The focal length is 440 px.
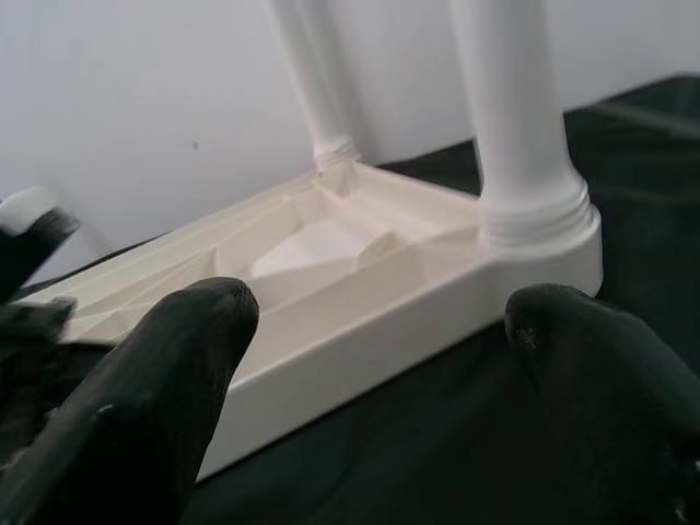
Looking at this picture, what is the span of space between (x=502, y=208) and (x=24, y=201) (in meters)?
0.219

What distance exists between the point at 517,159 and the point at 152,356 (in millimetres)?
207

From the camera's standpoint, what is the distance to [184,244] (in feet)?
1.423

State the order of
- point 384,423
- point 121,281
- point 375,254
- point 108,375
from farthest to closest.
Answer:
point 121,281 > point 375,254 > point 384,423 > point 108,375

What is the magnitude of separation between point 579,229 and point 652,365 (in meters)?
0.179

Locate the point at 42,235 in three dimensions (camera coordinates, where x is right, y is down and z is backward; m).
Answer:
(-0.125, -0.009, -0.179)

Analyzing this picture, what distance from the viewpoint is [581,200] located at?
22.4cm

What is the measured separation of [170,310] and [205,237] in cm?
38.5

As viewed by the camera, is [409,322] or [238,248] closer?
[409,322]

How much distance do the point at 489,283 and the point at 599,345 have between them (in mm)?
166

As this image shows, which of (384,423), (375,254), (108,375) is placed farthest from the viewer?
(375,254)

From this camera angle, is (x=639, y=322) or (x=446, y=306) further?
(x=446, y=306)

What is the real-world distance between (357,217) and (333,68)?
0.211m

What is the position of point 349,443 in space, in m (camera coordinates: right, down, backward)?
(0.000, 0.080, -0.190)

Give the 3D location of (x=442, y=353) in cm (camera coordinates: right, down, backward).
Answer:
(4.7, 4.9, -22.5)

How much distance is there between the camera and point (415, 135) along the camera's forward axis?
0.514 metres

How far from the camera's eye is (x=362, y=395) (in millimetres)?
216

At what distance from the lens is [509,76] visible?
8.27 inches

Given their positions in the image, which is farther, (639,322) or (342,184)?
(342,184)

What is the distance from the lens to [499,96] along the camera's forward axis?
0.217 meters

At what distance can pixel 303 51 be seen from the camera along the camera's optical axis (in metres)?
0.495

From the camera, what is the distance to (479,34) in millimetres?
207

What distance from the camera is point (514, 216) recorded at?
228mm
